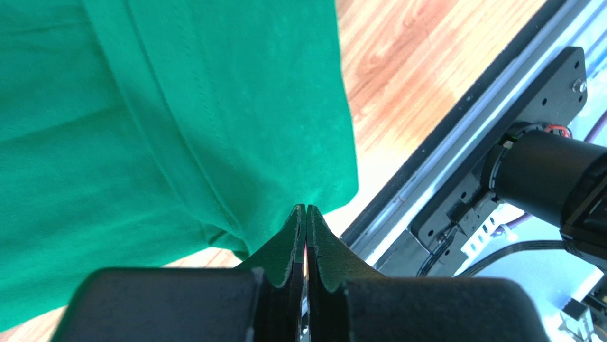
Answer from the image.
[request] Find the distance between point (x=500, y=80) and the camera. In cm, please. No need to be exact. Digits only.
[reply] 25
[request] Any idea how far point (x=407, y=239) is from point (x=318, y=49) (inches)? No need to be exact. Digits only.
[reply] 7
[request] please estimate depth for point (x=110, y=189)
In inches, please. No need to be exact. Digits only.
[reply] 5
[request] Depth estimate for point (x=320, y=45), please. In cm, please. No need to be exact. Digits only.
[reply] 15
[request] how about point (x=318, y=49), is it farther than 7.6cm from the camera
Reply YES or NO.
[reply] YES
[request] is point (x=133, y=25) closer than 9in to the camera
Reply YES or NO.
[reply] YES
